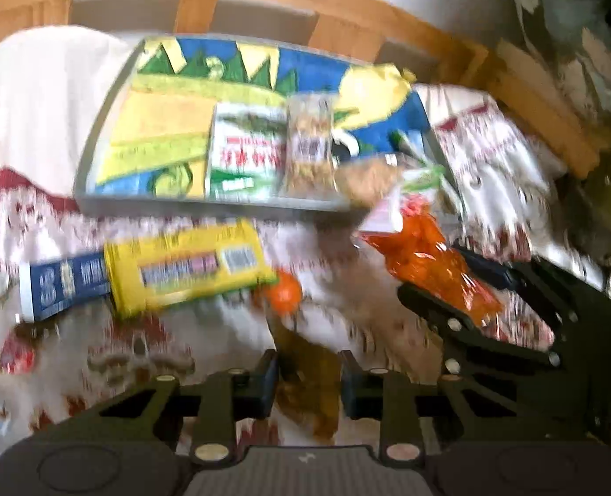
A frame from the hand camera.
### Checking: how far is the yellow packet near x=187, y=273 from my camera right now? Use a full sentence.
The range from the camera to the yellow packet near x=187, y=273 is 7.5 in.

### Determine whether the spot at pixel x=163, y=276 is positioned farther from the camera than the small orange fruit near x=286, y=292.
No.

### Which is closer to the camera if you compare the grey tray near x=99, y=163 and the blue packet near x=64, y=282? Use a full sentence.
Out of the grey tray near x=99, y=163 and the blue packet near x=64, y=282, closest to the camera is the blue packet.

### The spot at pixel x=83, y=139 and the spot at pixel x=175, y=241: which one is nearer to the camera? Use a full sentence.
Of the spot at pixel x=83, y=139 and the spot at pixel x=175, y=241, the shallower in depth is the spot at pixel x=175, y=241.

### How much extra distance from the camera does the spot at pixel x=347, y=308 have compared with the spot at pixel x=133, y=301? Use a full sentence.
In this image, the spot at pixel x=347, y=308 is behind the spot at pixel x=133, y=301 by roughly 2.9 in.

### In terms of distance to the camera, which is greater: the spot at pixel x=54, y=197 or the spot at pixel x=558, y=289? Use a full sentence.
Of the spot at pixel x=54, y=197 and the spot at pixel x=558, y=289, the more remote from the camera is the spot at pixel x=54, y=197.

